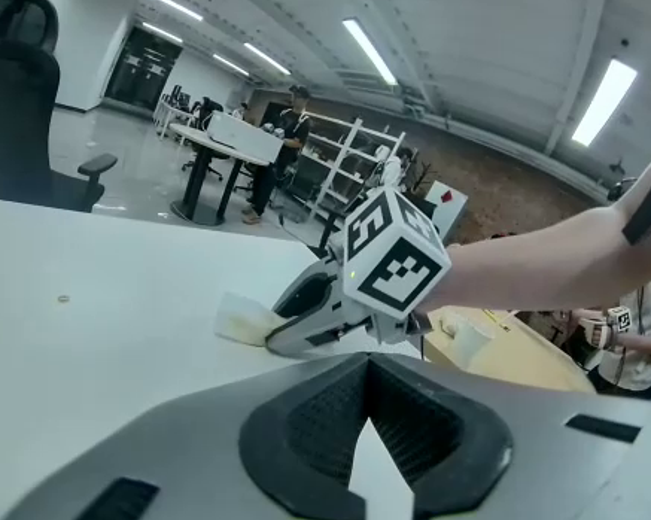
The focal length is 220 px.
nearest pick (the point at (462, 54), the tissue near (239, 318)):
tissue near (239, 318)
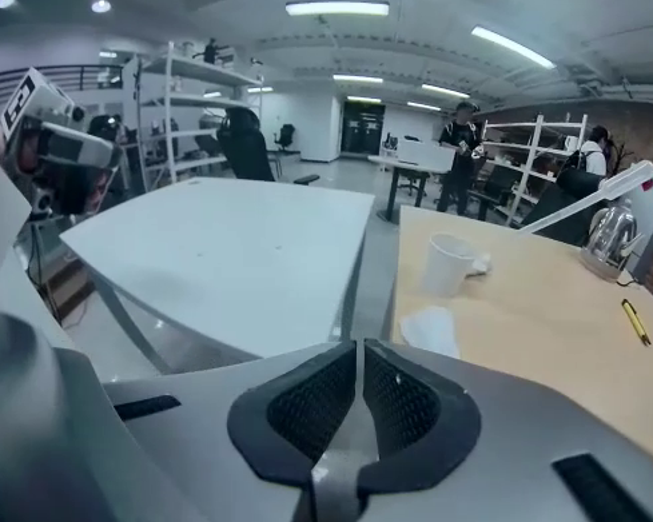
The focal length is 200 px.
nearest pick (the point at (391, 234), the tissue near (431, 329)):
tissue near (431, 329)
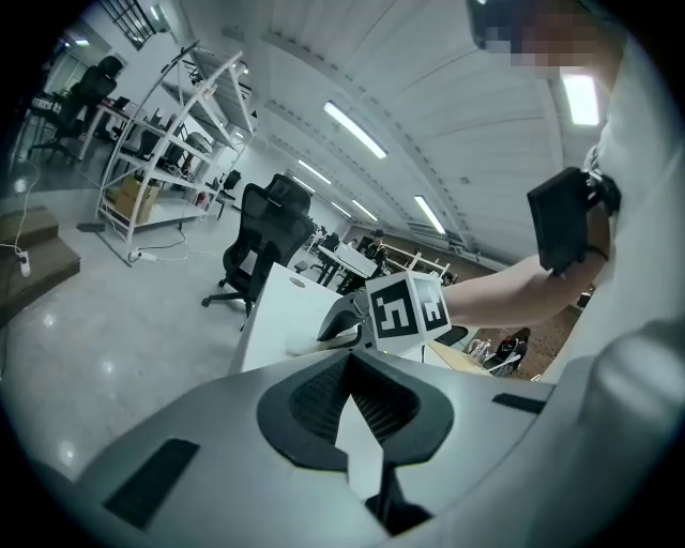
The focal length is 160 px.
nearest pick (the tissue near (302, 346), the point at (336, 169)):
tissue near (302, 346)
